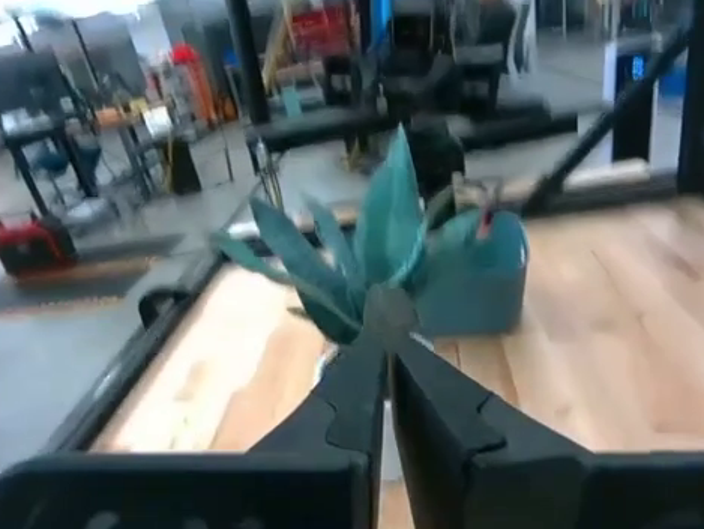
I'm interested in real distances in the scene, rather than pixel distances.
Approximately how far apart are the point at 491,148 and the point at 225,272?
62.4 cm

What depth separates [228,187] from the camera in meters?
4.34

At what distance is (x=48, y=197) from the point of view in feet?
13.01

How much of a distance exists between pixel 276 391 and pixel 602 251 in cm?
42.4

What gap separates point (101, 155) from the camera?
4239 millimetres

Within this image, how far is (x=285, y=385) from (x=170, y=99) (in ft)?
14.54

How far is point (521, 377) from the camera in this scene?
43.2 cm

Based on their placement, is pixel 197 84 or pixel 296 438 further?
pixel 197 84

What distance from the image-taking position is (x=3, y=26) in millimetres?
3932

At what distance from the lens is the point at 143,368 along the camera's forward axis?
21.97 inches

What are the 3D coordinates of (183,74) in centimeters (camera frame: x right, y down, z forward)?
(-149.1, -168.1, 426.4)

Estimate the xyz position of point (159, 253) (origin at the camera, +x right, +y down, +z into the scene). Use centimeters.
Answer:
(-128.9, -7.5, 322.6)

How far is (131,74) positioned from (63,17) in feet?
2.14

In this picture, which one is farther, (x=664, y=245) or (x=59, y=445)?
(x=664, y=245)

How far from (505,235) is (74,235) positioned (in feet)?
13.61

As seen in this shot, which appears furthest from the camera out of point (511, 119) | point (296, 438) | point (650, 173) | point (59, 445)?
point (511, 119)

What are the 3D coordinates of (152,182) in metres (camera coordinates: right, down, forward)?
(-1.788, -0.731, 4.304)

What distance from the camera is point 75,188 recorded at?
13.390ft

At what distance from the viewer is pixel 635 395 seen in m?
0.39

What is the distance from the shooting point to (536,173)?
2.883ft

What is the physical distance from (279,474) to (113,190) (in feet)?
15.78

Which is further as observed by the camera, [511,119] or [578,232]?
[511,119]

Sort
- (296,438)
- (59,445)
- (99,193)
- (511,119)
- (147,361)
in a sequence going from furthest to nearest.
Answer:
(99,193), (511,119), (147,361), (59,445), (296,438)
